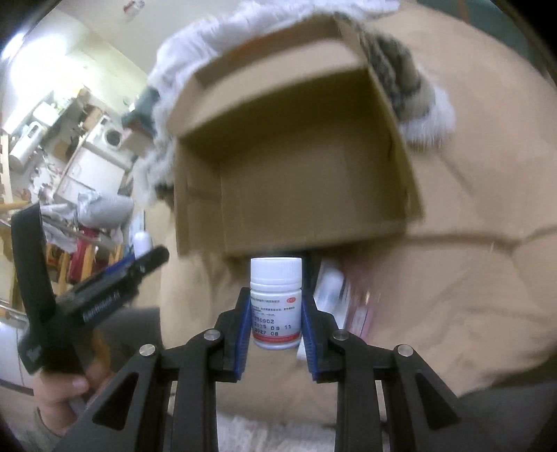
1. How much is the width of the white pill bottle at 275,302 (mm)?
about 25 millimeters
